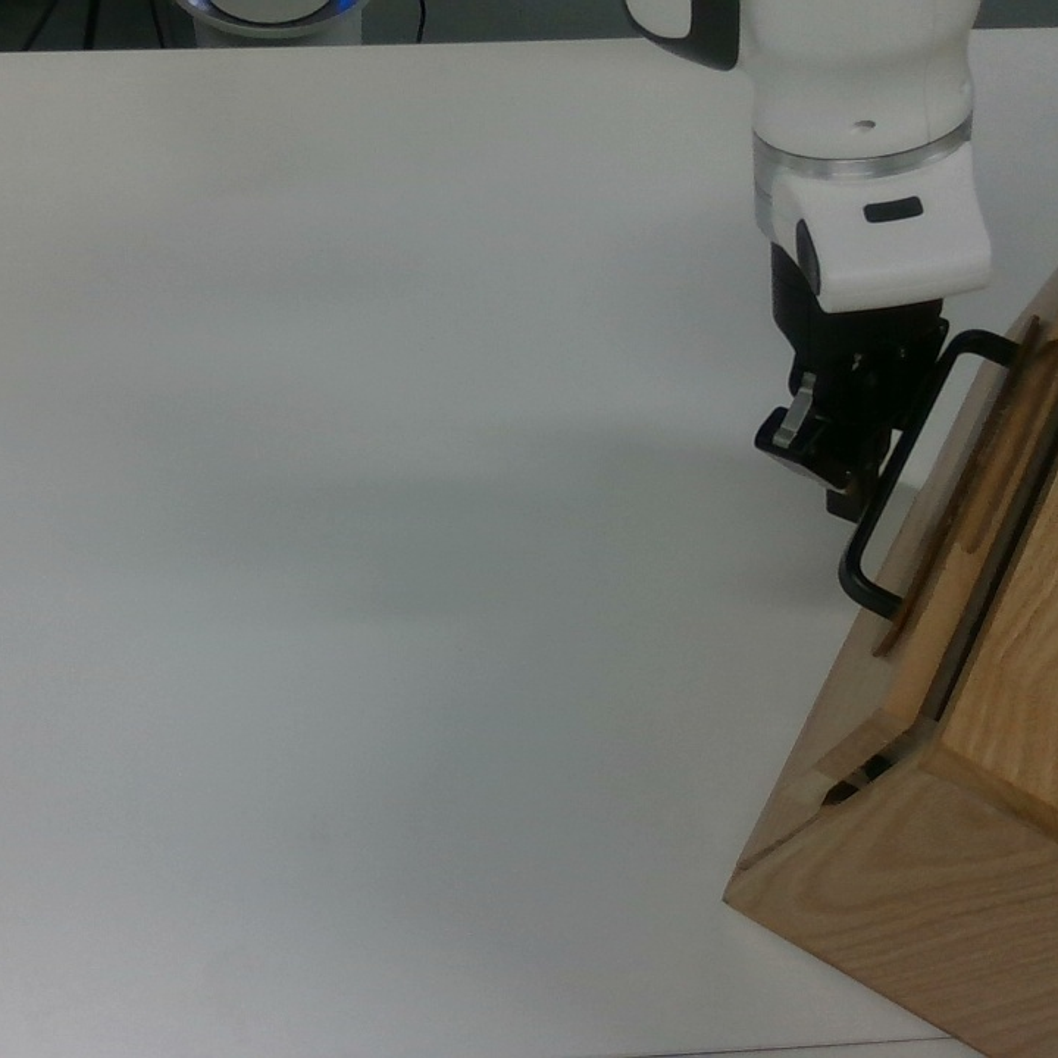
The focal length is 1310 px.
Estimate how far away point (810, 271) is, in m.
0.535
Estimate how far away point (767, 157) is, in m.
0.552
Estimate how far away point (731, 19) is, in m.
0.538
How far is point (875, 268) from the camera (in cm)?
50.7
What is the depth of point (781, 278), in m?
0.597
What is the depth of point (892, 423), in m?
0.671
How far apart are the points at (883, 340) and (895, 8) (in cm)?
15.3
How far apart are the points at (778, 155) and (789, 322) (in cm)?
8.9
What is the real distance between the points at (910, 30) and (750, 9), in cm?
6.5
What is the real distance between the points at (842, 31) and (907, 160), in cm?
6.2
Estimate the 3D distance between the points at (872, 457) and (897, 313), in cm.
11.8
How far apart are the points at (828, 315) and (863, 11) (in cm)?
14.0
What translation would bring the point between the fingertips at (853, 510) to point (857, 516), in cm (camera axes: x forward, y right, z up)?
-1.0, -0.1, -0.3
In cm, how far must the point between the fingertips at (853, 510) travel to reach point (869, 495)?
2.1
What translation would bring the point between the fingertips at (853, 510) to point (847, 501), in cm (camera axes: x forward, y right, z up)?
-2.1, -1.1, 0.4
